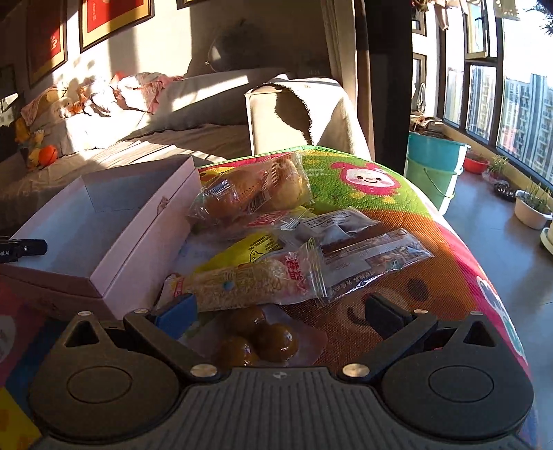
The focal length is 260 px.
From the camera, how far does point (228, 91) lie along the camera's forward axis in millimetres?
1112

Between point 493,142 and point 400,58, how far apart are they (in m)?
1.995

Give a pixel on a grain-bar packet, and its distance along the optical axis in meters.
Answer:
[242,284], 0.164 meters

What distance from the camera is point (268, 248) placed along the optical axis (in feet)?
0.702

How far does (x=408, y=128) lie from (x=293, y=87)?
0.794 meters

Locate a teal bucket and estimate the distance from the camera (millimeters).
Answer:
(432, 164), 1067 millimeters

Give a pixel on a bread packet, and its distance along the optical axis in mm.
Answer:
(252,194), 256 mm

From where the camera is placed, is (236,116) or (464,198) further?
(464,198)

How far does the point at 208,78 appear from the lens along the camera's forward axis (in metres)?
1.101

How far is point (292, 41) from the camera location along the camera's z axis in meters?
1.088

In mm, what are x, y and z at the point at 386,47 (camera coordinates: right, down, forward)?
(468, -811, 841)

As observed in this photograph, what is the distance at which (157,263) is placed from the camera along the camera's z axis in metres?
0.194

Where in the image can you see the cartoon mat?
(380, 180)

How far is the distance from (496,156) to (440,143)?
1.538 m

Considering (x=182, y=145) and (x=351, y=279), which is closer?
(x=351, y=279)

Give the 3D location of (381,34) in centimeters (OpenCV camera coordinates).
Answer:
(43.8, -86.1, 80.4)

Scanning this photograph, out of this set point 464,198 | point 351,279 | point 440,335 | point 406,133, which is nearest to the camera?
point 440,335

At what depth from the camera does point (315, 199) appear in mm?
313

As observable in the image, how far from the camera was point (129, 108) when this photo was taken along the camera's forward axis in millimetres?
1173

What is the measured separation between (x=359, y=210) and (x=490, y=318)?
181mm

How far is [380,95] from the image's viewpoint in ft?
3.183
